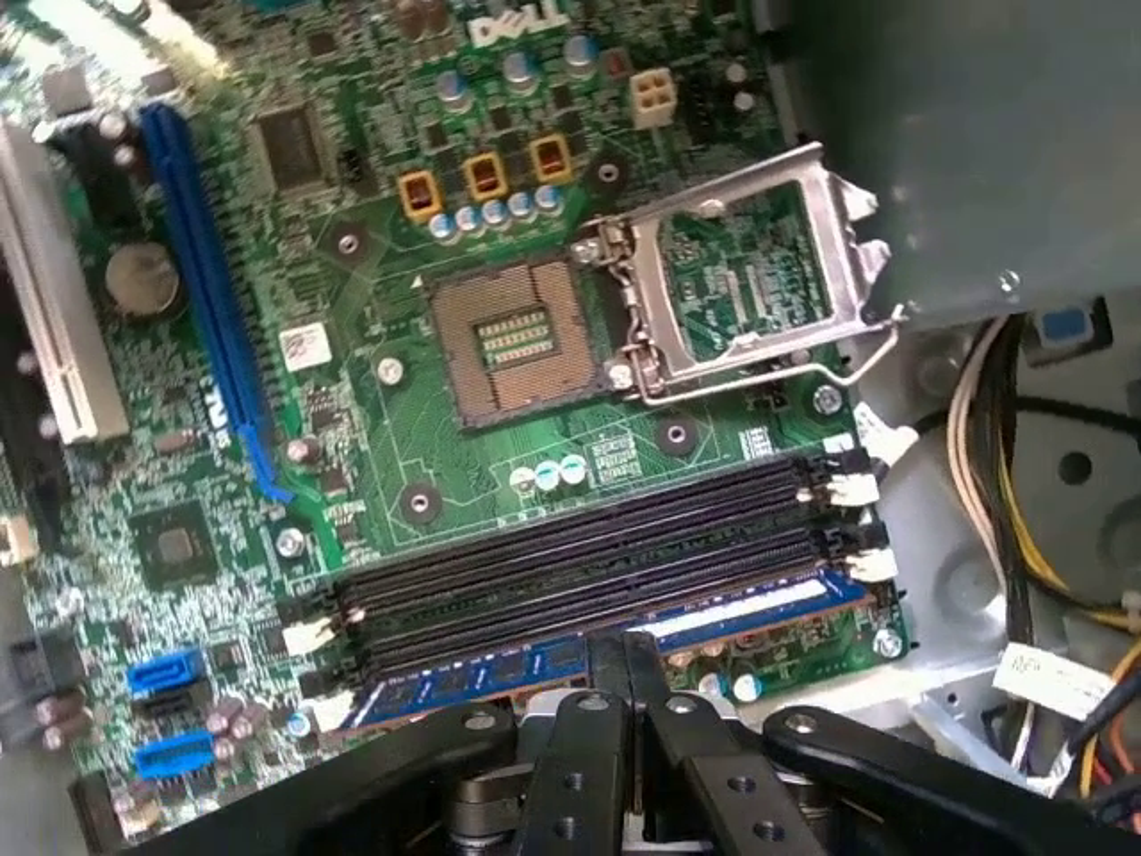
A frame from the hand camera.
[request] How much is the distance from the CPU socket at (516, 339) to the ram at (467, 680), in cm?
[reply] roughly 9.2 centimeters
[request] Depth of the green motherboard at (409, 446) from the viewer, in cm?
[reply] roughly 20.1 centimeters
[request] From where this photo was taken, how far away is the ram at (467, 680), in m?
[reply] roughly 0.180 meters
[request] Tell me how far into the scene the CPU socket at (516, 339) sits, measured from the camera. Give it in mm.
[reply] roughly 198 millimeters
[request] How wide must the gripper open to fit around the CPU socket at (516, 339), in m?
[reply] roughly 0.039 meters
